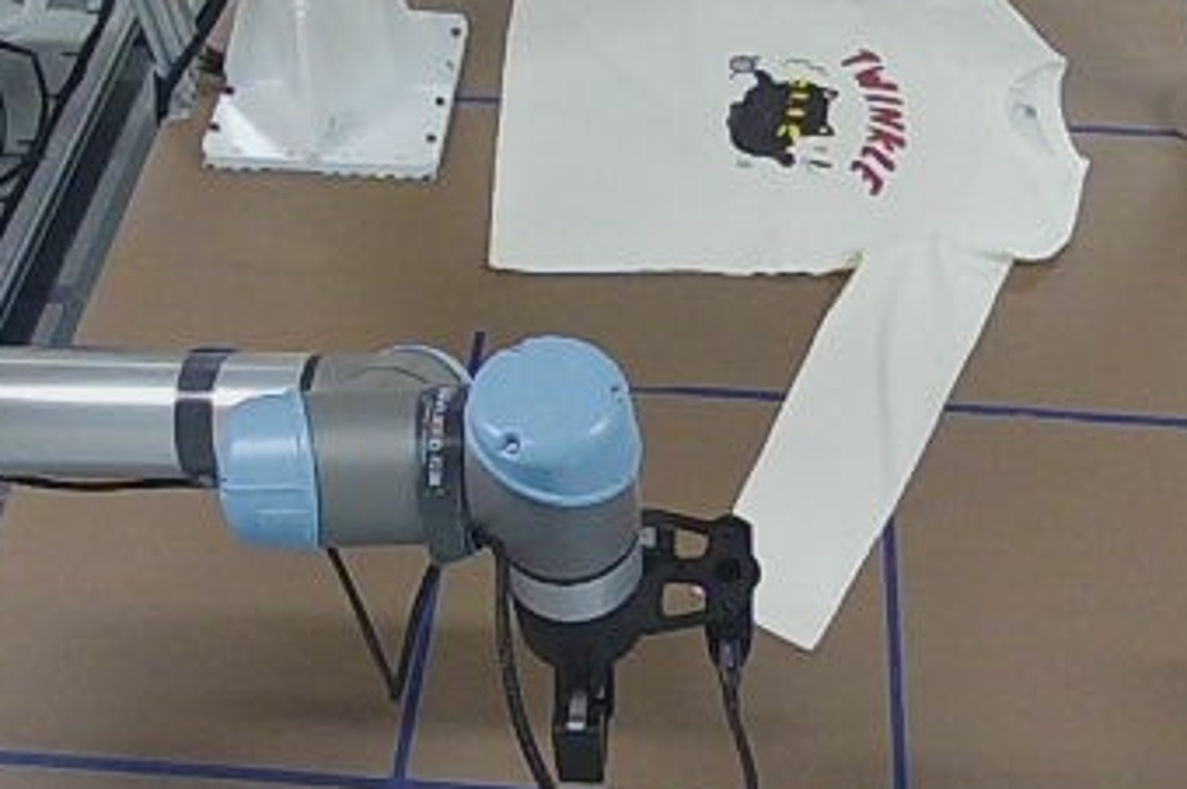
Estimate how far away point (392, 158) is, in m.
1.404
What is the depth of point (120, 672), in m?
1.078
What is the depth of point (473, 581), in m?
1.129
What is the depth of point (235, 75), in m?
1.459
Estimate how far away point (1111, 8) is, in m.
1.585
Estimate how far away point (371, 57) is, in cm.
139.8
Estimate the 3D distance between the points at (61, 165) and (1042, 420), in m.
1.996
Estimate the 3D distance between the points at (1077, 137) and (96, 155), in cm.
198.6
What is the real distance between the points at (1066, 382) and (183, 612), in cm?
84.7
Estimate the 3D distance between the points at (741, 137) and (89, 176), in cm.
167.3
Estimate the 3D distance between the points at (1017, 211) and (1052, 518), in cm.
38.4
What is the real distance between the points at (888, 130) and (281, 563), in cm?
81.6
